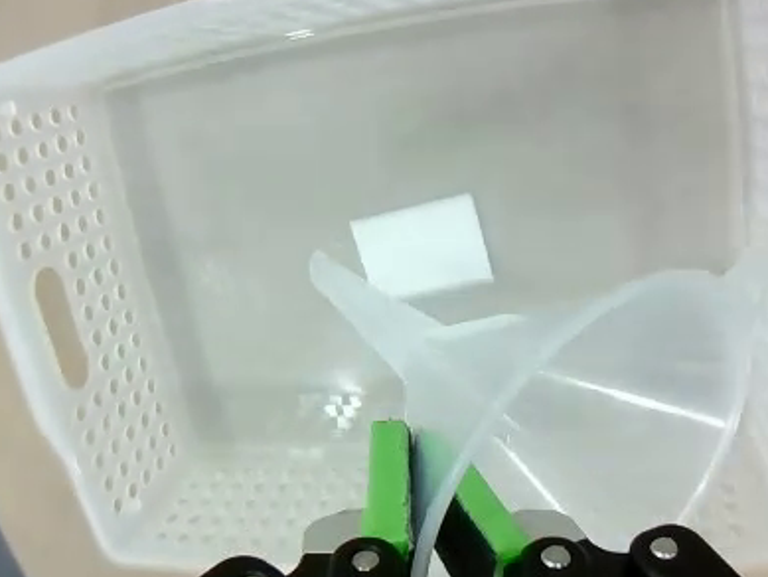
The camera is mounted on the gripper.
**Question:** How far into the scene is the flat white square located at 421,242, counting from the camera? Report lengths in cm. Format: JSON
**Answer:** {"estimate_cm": 28.2}

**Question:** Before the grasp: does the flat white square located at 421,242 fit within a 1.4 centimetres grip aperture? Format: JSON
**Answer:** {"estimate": false}

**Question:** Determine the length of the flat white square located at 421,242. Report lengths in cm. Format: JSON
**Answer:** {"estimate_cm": 5.0}

